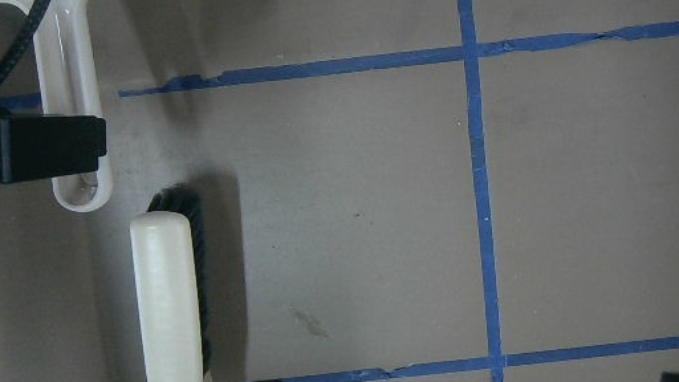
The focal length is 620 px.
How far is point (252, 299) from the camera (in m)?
0.469
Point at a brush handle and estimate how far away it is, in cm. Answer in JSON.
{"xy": [161, 235], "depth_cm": 39.8}
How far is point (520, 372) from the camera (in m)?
0.484
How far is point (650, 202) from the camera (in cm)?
45.8
